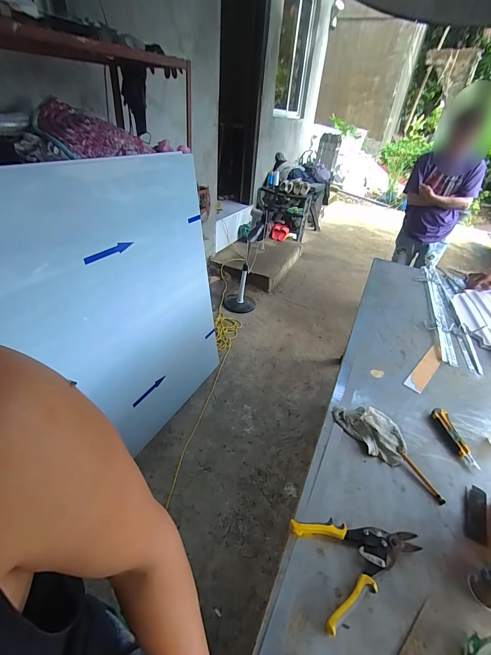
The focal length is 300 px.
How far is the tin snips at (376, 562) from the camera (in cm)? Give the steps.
Opposite edges: (292, 533), (415, 534)
Actual size parallel to the image plane ≈ 22.6 cm
Size in the image = √((415 − 292)² + (534 − 533)²) = 123 px
Distance from the camera = focal length × actual size / size in the image = 300 × 22.6 / 123 = 55.1 cm
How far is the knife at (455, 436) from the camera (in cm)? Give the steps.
Opposite edges: (434, 408), (477, 469)
Actual size parallel to the image plane ≈ 19.5 cm
Size in the image = √((477 − 434)² + (469 − 408)²) = 75 px
Distance from the camera = focal length × actual size / size in the image = 300 × 19.5 / 75 = 78.0 cm
